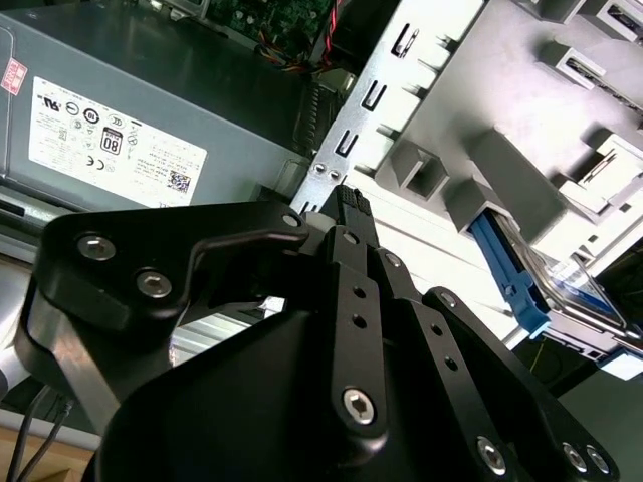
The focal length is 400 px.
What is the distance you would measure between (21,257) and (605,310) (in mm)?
550

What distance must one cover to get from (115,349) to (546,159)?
370mm

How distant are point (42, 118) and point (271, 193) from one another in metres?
0.109

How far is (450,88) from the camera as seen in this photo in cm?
31.4

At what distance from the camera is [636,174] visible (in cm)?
33.6

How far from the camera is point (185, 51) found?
0.222 metres

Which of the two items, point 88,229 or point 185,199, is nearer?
point 88,229

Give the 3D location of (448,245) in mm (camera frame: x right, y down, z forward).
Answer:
(131, 7, 405)

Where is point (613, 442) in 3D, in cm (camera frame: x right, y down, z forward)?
(118.8, 82.5, 159.5)

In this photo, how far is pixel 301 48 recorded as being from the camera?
28.8 centimetres

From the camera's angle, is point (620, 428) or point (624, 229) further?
point (620, 428)

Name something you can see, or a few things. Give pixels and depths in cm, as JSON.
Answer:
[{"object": "disk", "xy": [573, 287], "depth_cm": 28.3}]

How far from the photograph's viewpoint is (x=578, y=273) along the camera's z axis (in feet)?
1.023

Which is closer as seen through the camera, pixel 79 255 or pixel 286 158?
pixel 79 255

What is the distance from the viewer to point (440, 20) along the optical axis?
291 mm

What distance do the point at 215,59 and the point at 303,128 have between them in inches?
2.91

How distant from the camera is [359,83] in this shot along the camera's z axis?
15.3cm

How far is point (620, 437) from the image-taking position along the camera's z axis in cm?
157.2
